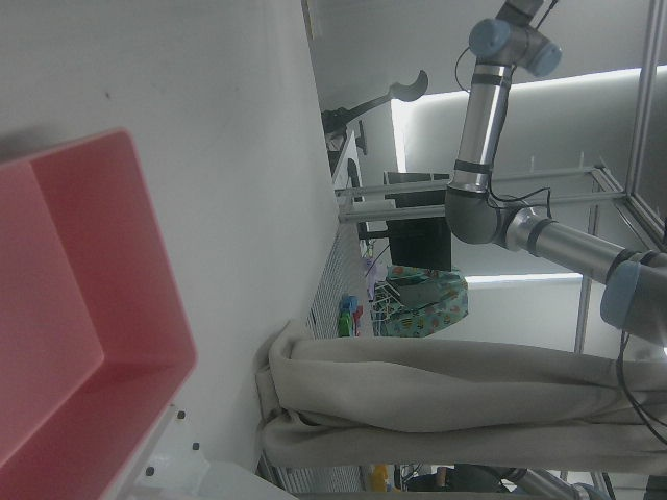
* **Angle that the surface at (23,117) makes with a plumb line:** 90°
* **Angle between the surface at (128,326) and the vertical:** 0°
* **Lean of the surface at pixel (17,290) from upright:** 89°
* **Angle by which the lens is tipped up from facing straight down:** 77°
